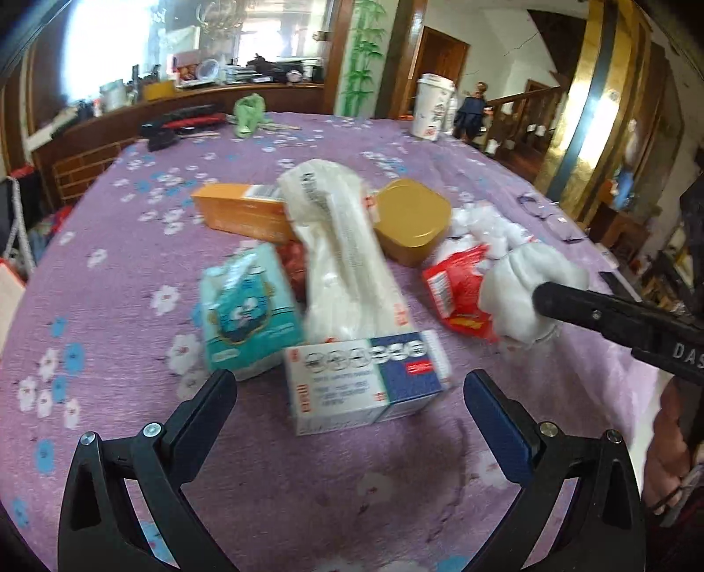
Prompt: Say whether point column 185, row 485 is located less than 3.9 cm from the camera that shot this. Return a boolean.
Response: False

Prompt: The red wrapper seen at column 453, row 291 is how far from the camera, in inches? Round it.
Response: Approx. 7 in

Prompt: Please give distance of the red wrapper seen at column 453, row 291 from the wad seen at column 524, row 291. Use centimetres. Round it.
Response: Approx. 7 cm

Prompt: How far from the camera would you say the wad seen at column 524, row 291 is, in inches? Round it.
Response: Approx. 5 in

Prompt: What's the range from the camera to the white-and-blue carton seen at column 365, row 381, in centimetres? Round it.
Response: Approx. 11 cm

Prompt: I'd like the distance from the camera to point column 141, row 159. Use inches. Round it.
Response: Approx. 13 in

